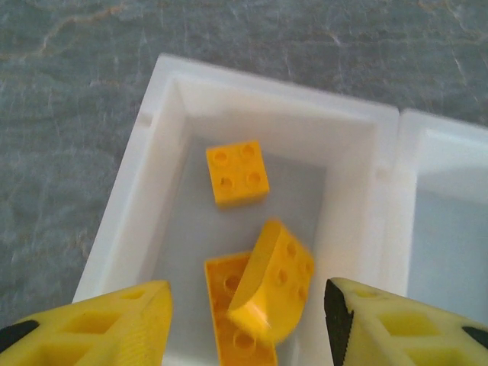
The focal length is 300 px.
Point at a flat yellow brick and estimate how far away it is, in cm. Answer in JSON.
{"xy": [221, 296], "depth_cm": 17.0}
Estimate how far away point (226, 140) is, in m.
0.20
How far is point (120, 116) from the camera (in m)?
0.22
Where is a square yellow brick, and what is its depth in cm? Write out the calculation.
Position in the image: (237, 172)
Endpoints: (211, 178), (265, 168)
Apparent size = sqrt((265 - 211)^2 + (178 - 168)^2) = 55 px
Physical size: about 3.1 cm
Distance from the camera = focal length * physical size / apparent size = 300 * 3.1 / 55 = 16.9 cm
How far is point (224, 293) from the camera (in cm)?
17.0
